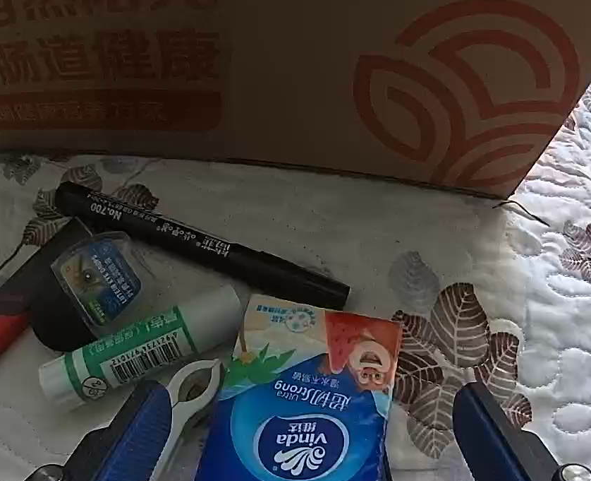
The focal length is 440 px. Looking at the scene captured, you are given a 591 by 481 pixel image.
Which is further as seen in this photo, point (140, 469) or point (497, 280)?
point (497, 280)

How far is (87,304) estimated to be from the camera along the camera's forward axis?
145 millimetres

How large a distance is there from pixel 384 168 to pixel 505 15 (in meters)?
0.09

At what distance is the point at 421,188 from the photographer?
20.0cm

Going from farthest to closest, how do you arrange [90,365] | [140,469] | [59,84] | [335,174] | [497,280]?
[335,174] → [497,280] → [59,84] → [90,365] → [140,469]

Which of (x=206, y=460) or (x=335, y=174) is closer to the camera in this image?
(x=206, y=460)

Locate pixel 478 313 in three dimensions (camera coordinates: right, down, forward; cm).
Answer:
(7.7, 3.0, 16.9)

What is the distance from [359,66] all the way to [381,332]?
92mm

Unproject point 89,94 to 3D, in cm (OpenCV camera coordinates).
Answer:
(-8.7, -6.3, 16.3)

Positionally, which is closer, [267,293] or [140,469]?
[140,469]

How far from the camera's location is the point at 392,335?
0.13 metres

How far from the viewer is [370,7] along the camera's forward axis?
125mm

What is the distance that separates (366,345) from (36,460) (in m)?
0.13

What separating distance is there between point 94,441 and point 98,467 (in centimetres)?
1.2

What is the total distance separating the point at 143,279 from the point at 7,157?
0.12 meters

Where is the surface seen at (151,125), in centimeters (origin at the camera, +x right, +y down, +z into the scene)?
(-6.3, -5.1, 17.9)

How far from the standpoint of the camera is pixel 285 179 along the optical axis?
195 mm

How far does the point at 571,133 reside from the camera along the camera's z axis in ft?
0.80

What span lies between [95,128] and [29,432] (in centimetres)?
13.3

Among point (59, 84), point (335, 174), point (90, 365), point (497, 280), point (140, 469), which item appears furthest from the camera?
point (335, 174)

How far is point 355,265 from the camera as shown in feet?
0.58

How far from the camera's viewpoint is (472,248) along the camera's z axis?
7.26 inches

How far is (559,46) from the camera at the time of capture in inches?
4.88
